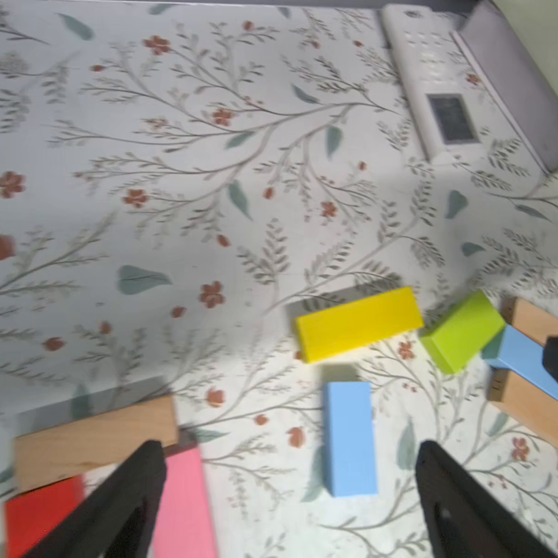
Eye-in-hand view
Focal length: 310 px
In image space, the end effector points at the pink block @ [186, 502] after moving down.
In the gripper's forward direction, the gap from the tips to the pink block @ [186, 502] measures 34 mm.
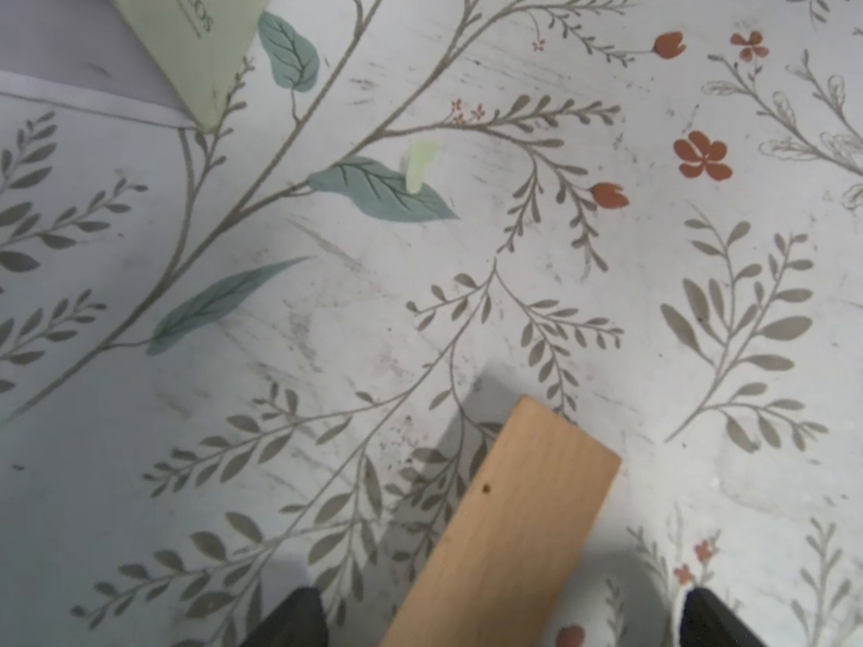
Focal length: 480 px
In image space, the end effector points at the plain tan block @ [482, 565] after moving up.
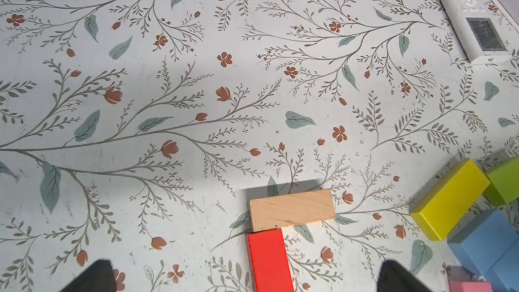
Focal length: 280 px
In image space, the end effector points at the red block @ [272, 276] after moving down.
